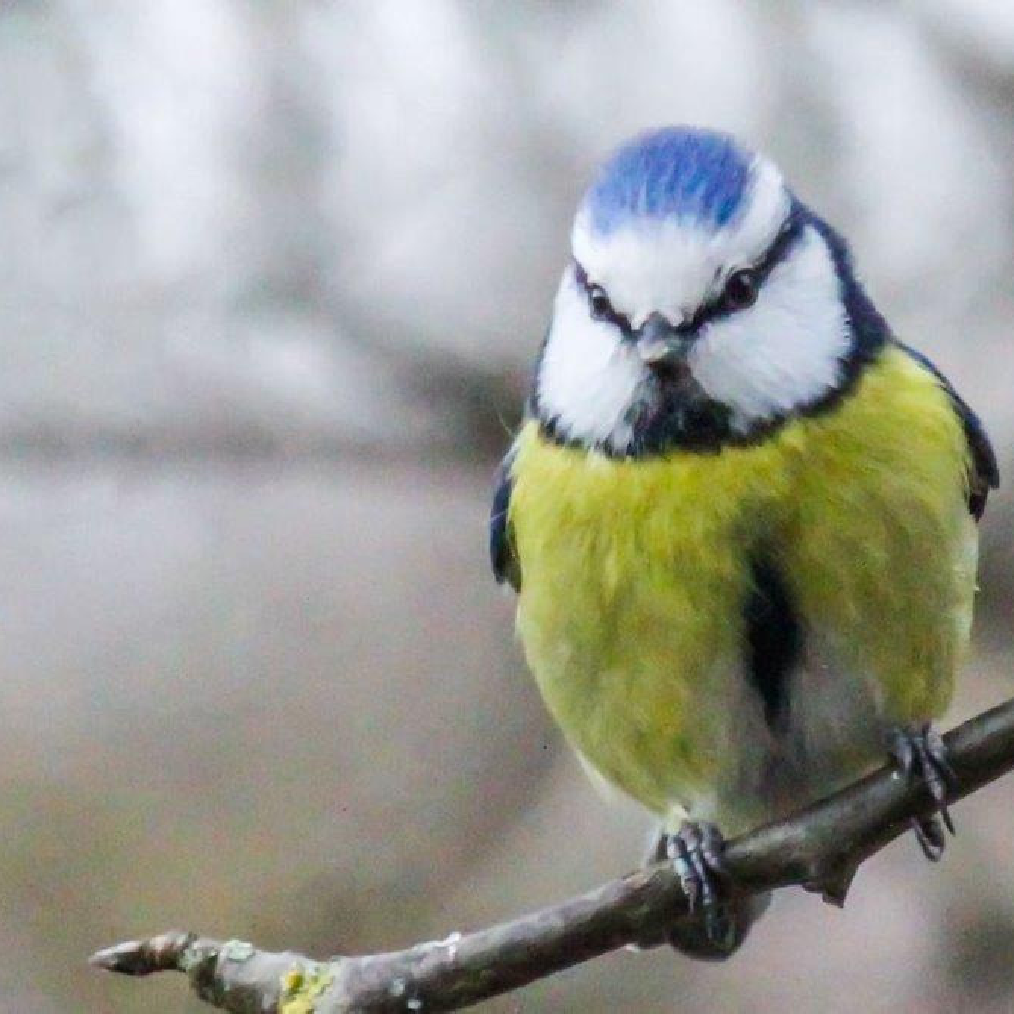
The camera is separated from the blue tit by 25 centimetres.
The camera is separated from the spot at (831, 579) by 25 centimetres.
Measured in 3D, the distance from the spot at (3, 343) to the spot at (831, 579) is 12 centimetres.
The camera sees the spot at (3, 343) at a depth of 32 centimetres.
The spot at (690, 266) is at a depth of 24 centimetres.
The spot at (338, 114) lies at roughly 32 centimetres from the camera.
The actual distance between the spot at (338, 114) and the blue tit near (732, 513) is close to 10 centimetres.
